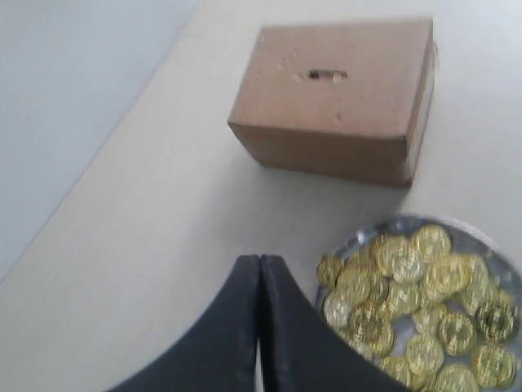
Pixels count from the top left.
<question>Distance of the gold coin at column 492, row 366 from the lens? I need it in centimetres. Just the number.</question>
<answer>35.2</answer>
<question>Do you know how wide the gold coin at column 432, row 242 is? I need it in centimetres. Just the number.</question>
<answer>3.2</answer>
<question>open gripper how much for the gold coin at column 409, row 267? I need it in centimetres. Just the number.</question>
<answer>3.4</answer>
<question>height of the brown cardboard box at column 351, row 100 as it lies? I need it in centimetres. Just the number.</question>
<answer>10.8</answer>
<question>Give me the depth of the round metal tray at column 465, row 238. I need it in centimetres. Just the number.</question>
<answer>39.7</answer>
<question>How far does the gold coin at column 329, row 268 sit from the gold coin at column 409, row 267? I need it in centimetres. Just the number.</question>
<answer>8.0</answer>
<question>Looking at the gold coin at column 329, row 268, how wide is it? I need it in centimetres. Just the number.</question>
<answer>2.4</answer>
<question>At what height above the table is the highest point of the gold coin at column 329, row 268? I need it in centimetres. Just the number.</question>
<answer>2.0</answer>
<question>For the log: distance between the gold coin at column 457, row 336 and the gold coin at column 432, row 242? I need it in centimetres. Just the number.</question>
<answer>8.8</answer>
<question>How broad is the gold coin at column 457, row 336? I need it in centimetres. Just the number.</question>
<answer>3.2</answer>
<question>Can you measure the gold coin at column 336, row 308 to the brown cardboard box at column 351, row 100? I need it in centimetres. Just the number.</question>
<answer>21.1</answer>
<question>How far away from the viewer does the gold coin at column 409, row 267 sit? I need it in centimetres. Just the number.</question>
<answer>40.7</answer>
